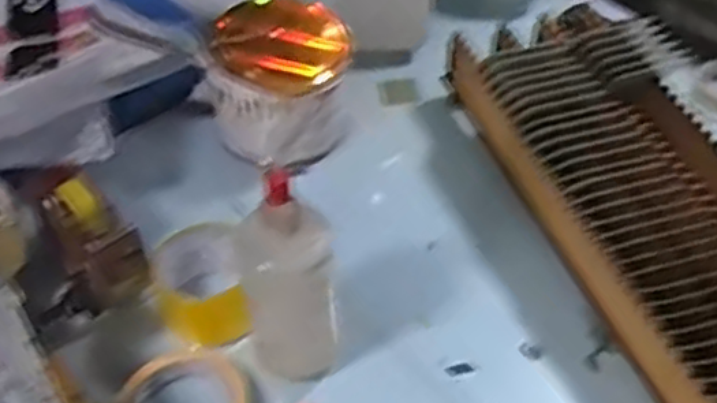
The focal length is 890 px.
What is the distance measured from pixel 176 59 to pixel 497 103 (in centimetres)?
31.8

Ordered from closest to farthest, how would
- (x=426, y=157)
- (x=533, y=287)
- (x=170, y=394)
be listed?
(x=170, y=394) → (x=533, y=287) → (x=426, y=157)

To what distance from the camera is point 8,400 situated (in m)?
0.55

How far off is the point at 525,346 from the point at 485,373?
0.151 feet

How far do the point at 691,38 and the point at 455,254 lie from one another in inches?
15.93

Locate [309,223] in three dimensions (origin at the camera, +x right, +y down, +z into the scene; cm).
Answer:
(-3.5, 1.5, 63.0)

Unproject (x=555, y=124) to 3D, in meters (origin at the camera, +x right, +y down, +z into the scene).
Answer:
(0.189, -0.074, 0.852)

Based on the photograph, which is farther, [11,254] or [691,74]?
[691,74]

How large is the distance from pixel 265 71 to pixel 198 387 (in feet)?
1.03

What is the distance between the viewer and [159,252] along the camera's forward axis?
771 millimetres

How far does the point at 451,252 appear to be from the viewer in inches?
33.04

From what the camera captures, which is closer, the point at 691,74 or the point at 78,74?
the point at 78,74

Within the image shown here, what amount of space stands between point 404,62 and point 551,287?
1.186ft

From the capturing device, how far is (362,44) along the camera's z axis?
105.5cm

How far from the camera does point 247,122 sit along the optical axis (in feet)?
2.93

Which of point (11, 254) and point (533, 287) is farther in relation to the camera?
point (533, 287)

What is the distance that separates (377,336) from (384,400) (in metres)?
0.06

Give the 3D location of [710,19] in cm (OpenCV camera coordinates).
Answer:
(43.8, -22.6, 109.6)

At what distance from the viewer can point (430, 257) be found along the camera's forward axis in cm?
83.1

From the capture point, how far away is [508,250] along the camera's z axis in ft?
2.75

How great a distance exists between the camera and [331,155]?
936 mm

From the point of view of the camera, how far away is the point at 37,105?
0.84 meters

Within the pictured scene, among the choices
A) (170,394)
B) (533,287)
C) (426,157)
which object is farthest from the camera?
(426,157)
